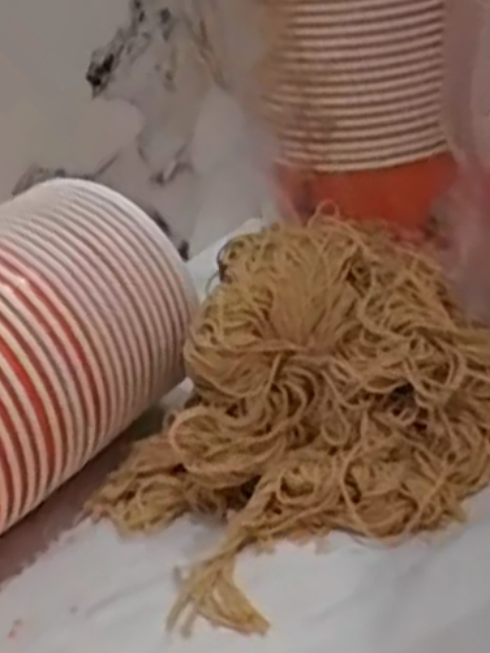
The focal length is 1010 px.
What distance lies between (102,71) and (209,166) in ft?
0.52

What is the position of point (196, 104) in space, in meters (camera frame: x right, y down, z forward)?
(-0.043, -0.197, 0.889)

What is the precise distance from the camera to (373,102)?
68.7 cm

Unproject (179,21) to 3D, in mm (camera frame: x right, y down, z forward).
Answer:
(-56, -262, 852)

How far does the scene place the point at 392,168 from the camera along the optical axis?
70.5 centimetres

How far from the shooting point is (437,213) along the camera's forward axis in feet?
2.38

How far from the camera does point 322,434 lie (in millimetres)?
575

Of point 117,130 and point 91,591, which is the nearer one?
point 91,591

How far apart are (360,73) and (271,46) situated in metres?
0.06

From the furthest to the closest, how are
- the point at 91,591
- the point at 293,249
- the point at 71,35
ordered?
the point at 71,35 > the point at 293,249 > the point at 91,591

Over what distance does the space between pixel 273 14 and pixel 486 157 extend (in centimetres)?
17.1

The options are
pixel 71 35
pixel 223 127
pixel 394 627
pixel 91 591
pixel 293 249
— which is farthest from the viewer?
pixel 223 127

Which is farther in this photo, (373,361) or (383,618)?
(373,361)

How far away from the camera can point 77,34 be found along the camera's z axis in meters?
0.77

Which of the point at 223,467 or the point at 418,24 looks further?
the point at 418,24

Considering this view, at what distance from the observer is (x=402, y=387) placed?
583 millimetres

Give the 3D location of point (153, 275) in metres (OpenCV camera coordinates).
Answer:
(-0.056, -0.031, 0.616)

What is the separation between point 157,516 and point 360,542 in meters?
0.12

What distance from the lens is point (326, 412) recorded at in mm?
572

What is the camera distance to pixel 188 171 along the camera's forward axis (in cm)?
89.7

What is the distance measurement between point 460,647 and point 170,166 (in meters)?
0.51

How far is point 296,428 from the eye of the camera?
1.915 feet

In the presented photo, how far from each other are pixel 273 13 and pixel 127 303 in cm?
22.4
